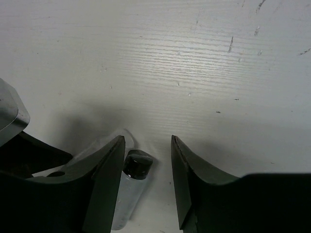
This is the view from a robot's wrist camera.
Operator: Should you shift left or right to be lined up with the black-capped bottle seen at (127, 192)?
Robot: The black-capped bottle seen at (127, 192)? left.
